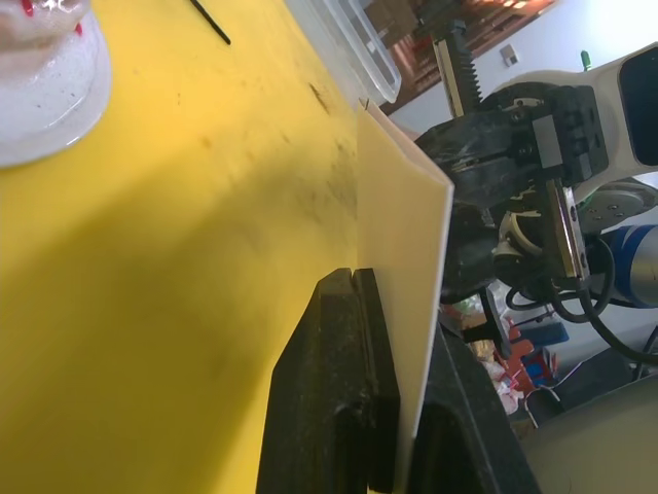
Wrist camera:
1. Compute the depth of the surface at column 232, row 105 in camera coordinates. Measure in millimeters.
Around 223mm
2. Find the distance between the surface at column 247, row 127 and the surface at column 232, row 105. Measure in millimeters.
Around 14mm
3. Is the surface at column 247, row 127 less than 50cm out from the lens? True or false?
True
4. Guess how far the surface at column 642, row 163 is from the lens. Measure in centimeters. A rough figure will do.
Around 16cm
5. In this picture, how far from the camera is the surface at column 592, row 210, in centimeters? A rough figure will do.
Around 27cm
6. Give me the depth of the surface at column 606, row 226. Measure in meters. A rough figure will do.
Around 0.28m
